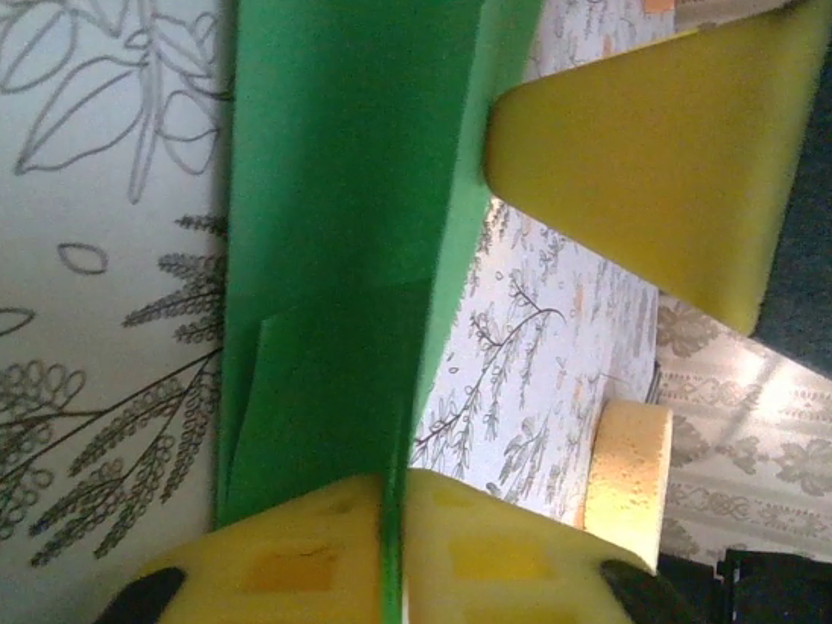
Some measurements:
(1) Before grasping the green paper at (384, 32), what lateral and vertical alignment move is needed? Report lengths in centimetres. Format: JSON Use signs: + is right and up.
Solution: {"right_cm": -0.1, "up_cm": 6.7}
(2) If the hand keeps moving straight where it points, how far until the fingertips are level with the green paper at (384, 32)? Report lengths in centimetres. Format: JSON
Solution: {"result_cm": 2.3}
